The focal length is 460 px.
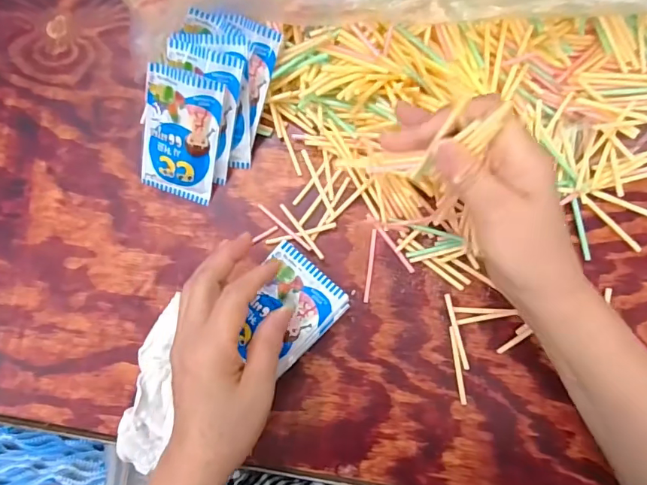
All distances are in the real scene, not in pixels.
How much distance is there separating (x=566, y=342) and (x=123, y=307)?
34.5cm

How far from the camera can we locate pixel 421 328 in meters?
0.384

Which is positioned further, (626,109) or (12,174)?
(12,174)

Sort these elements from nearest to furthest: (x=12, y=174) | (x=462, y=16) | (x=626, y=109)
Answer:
(x=462, y=16), (x=626, y=109), (x=12, y=174)

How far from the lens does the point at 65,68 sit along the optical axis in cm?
43.5

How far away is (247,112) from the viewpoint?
393 millimetres

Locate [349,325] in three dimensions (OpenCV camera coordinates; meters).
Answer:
(0.021, 0.071, 0.389)

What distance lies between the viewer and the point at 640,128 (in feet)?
1.250

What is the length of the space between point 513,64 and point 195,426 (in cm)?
35.2

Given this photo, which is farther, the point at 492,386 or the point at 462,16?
the point at 492,386

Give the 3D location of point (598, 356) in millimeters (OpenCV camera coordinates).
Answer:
(155, 65, 268)

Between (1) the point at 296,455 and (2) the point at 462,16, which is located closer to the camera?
(2) the point at 462,16

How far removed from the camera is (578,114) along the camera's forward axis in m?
0.380

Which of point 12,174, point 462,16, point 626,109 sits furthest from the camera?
point 12,174

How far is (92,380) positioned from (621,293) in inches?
17.60

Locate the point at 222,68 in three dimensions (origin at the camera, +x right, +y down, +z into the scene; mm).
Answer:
(-80, -135, 370)

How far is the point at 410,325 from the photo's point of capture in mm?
385

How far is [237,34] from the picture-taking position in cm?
37.4

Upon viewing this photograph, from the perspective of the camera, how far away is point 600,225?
38.5 cm

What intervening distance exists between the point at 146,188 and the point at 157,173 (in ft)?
0.073

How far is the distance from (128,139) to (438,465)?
39.1cm

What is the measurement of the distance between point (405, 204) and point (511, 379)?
0.538 feet

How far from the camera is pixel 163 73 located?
0.371 m
